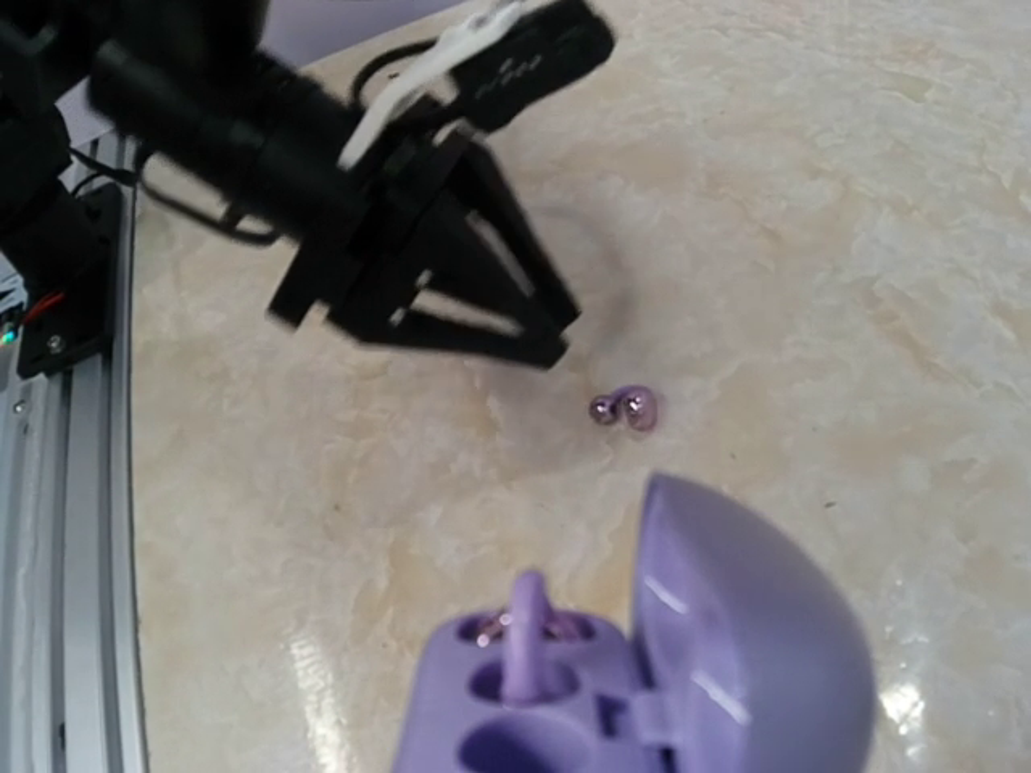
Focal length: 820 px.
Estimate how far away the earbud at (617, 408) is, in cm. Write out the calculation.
Physical size ≈ 3.0 cm
Opposite edges: (590, 408), (658, 408)
Size in the image = 658 − 590 = 68 px
Depth = focal length × physical size / size in the image = 820 × 3.0 / 68 = 36.2 cm
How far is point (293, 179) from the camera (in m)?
0.276
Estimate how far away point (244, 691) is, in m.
0.319
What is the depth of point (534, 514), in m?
0.342
